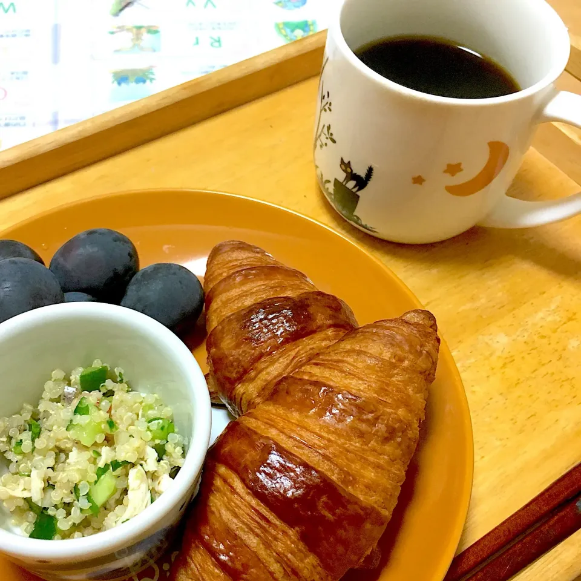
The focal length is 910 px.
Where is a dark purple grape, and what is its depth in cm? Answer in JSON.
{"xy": [96, 264], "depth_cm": 33.1}
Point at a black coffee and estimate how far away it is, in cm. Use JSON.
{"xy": [437, 67], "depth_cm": 36.5}
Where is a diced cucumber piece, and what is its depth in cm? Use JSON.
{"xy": [103, 488], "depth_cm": 27.4}
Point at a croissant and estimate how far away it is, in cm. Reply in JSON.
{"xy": [262, 323], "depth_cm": 31.6}
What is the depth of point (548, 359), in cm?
35.9
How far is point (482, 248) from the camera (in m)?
0.392
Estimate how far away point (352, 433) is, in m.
0.284
